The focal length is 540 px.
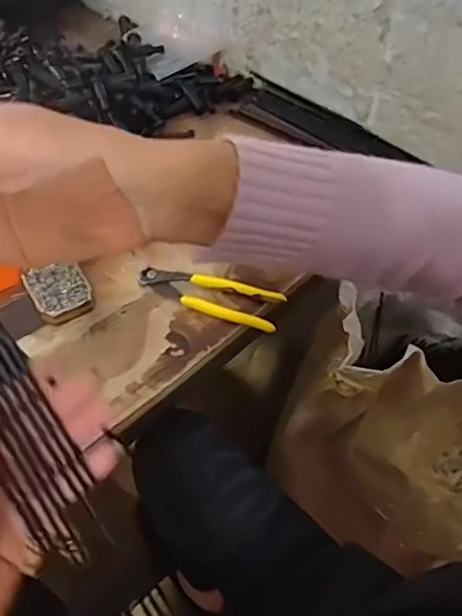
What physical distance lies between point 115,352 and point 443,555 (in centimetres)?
54.8

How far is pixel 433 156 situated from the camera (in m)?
0.740

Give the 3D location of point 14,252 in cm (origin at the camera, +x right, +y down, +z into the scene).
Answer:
(-10.5, -2.7, 25.8)

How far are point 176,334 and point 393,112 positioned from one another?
440 millimetres

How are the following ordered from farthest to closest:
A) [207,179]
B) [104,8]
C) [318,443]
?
[104,8]
[318,443]
[207,179]

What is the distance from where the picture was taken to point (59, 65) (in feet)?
2.577

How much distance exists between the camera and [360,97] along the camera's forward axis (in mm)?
760

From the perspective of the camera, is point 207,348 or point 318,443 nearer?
point 207,348

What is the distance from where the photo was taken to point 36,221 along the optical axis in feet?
0.821

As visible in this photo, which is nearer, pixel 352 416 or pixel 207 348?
pixel 207 348

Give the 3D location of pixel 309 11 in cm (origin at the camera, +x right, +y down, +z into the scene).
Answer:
(10.8, -41.1, 74.0)

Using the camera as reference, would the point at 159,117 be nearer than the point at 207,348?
No

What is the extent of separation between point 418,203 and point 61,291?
0.410 metres

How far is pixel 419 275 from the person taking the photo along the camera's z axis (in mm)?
316

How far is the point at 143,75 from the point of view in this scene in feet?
2.730

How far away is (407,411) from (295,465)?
0.230 meters

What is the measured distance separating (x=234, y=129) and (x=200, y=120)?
5.6 cm

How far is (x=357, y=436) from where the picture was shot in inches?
27.28

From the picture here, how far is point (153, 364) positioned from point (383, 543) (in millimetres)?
433

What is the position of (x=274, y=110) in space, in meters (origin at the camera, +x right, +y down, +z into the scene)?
(0.067, -0.306, 0.830)

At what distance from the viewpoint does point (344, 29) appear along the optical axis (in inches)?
28.43

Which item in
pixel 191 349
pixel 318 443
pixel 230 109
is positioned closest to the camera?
pixel 191 349

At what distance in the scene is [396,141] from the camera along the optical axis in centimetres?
76.4
